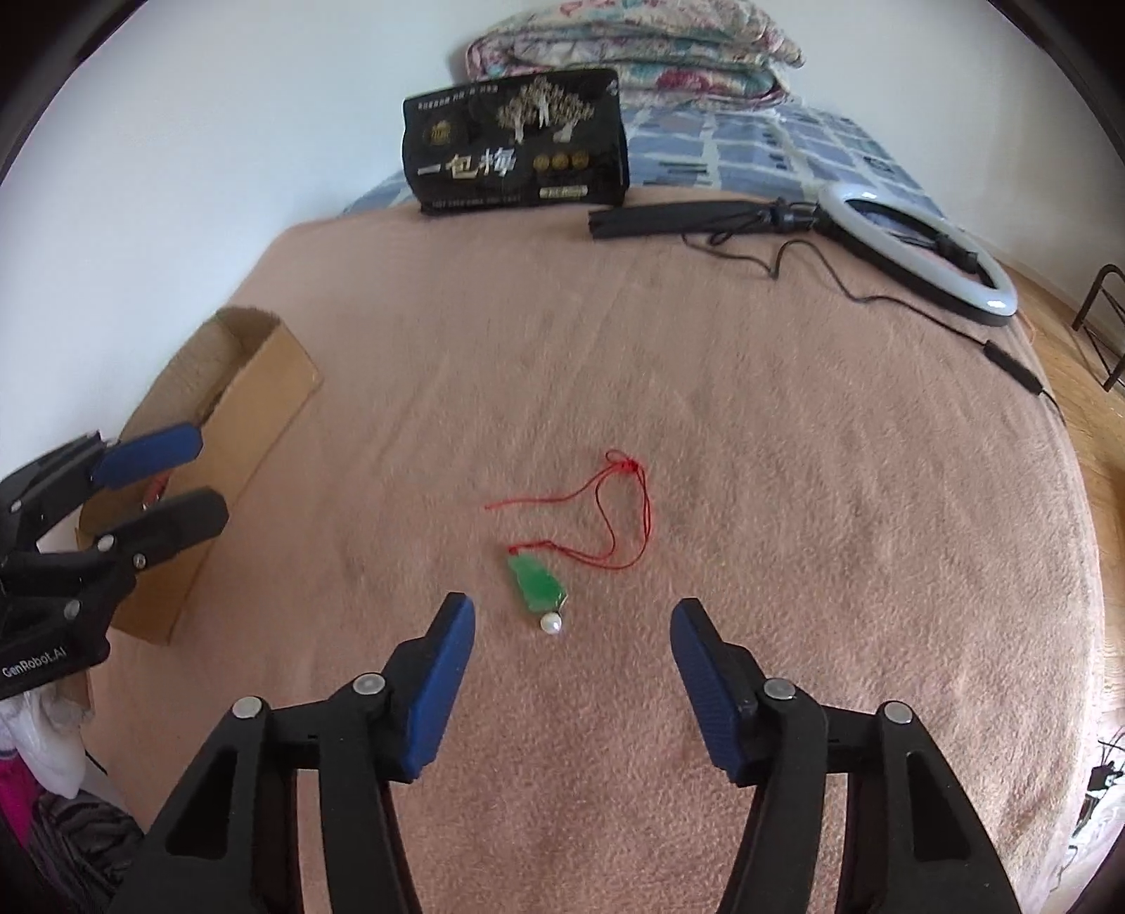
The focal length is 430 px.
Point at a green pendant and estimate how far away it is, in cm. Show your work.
Location: (545, 595)
Edge pixels: (527, 555), (551, 611)
Apparent size = √((551 - 527)² + (611 - 555)²) = 61 px
Actual size ≈ 2.8 cm
Distance = focal length × actual size / apparent size = 430 × 2.8 / 61 = 19.7 cm
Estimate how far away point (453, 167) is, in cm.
35.1
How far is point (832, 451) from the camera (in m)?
0.199
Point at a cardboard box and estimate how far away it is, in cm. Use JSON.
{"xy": [244, 375], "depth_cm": 21.8}
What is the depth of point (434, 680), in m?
0.083
